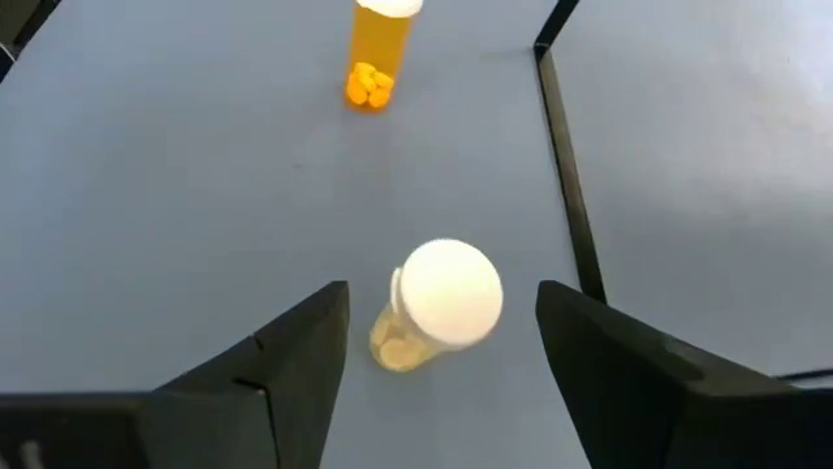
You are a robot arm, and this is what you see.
[request] how far to the white cap seen at (436,306) from the fingertips
[reply] The gap is 1.2 centimetres.
